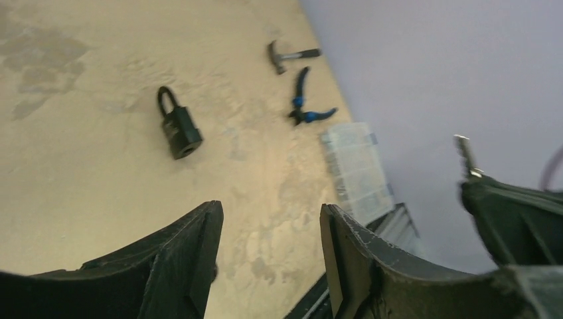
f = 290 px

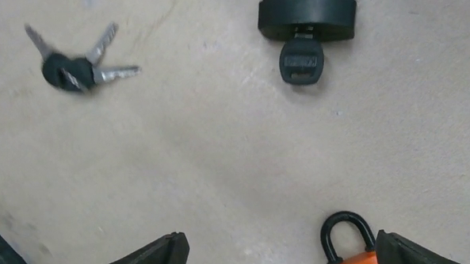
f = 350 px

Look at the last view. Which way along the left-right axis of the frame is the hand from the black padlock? left
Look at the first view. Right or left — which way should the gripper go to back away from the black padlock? right
